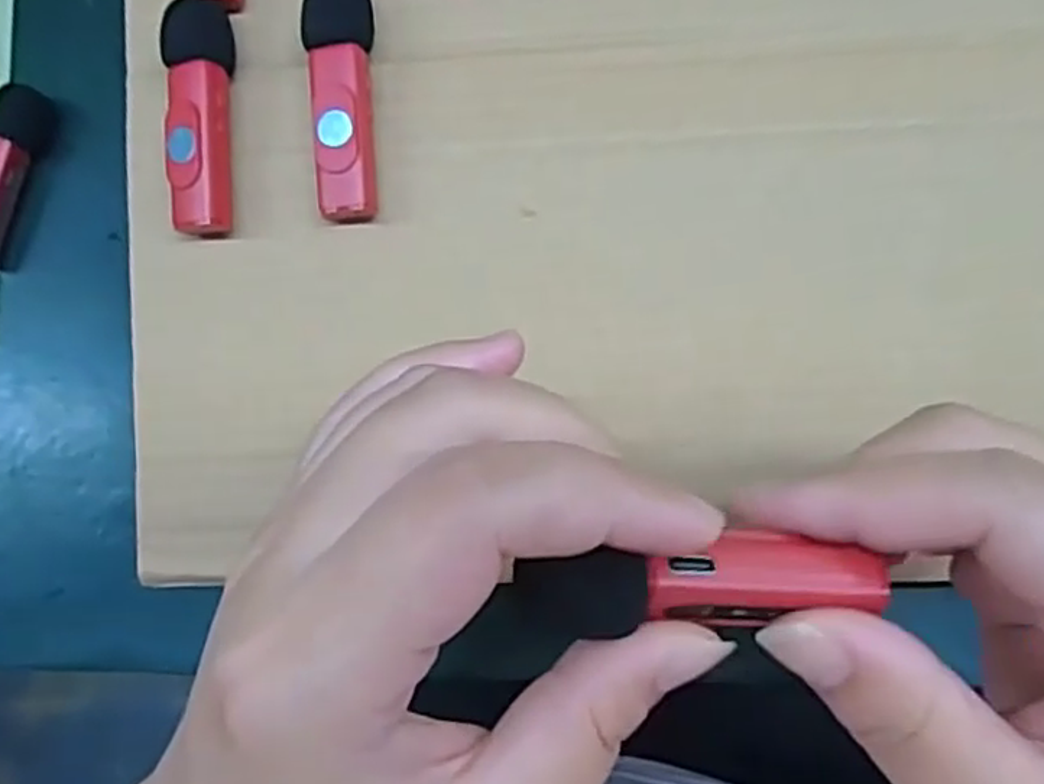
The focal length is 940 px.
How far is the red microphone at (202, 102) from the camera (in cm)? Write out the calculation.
Edge pixels: (197, 0), (197, 237)
Physical size parallel to the image plane: about 6.8 cm
Apparent size = 237 - 0 = 237 px
Depth = focal length * physical size / apparent size = 940 * 6.8 / 237 = 27.0 cm
